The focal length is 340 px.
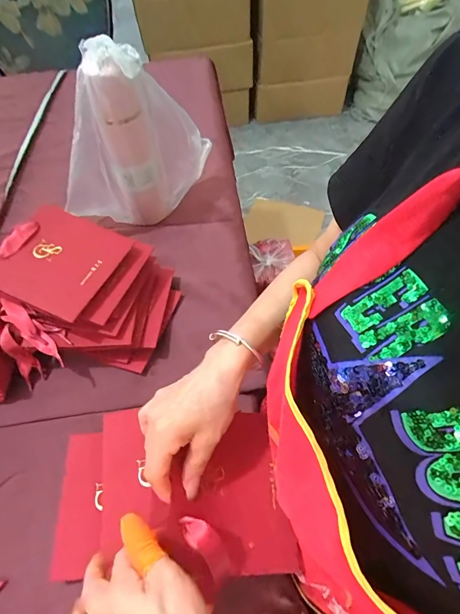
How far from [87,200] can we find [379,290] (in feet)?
1.654

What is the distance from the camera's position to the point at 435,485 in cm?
14.3

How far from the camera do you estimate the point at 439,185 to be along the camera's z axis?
0.536 ft

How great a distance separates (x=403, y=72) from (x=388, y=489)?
2.795 m

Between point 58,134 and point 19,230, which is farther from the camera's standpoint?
point 58,134

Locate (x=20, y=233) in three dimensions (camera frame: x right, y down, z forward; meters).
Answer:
(-0.267, -0.094, 0.433)

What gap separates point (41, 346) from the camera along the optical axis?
0.427 m

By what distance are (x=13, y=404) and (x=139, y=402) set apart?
168 millimetres

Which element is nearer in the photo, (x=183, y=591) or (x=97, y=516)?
(x=183, y=591)

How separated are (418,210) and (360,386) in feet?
0.311

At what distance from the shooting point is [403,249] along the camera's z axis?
0.183m

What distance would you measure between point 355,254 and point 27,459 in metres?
0.449

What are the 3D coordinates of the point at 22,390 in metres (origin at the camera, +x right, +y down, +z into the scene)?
(-0.281, 0.113, 0.460)

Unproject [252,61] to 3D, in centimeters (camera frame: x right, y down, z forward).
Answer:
(15.0, -163.7, 226.8)

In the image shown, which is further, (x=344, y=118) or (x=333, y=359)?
(x=344, y=118)

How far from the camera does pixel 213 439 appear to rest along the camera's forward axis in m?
0.281

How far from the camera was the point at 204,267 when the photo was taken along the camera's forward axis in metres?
0.568

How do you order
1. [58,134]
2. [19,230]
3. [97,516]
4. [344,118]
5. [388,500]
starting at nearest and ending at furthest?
[388,500] → [97,516] → [19,230] → [58,134] → [344,118]

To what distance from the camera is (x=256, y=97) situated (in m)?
2.288

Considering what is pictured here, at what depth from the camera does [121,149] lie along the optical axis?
1.590 ft

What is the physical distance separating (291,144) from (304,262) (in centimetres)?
234.9

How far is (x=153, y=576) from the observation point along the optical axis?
218mm

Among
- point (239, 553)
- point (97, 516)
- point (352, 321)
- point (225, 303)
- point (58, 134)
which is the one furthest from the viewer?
point (58, 134)
